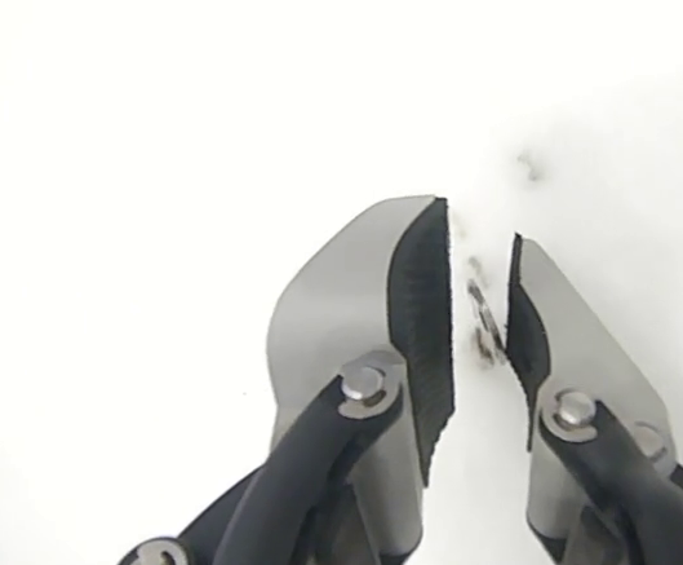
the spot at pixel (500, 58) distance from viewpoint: 150mm
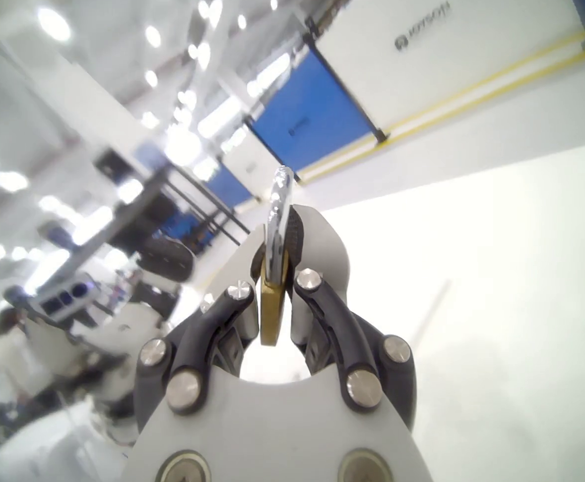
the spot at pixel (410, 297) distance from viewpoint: 279mm
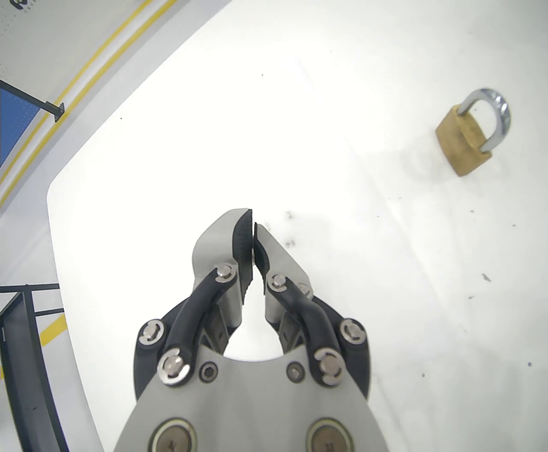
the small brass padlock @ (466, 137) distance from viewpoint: 131mm
